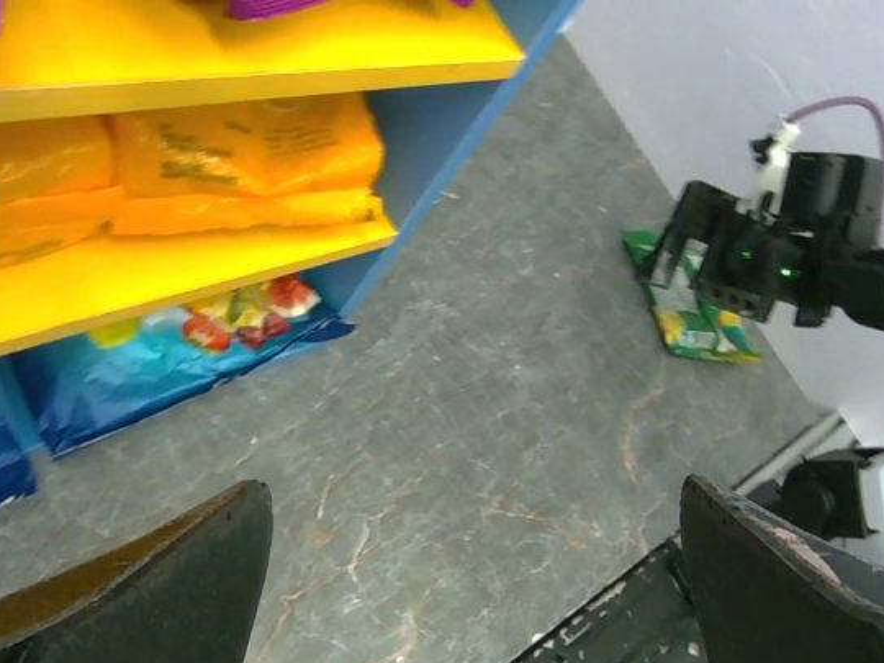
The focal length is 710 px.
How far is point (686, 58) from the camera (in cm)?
86.4
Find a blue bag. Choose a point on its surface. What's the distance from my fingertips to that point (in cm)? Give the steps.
Where the fingertips would meet: pixel (471, 483), depth ~ 14.9 cm
Blue bag: pixel (120, 372), depth ~ 39.2 cm
Ahead = object depth - fingertip depth = 39.2 - 14.9 = 24.3 cm
Right of the fingertips ~ -19.9 cm
Down from the fingertips ~ -3.1 cm
Total distance = sqrt(ahead**2 + right**2 + down**2) = sqrt(24.3**2 + (-19.9)**2 + (-3.1)**2) = 31.6 cm
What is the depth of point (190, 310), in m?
0.427
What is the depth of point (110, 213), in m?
0.285
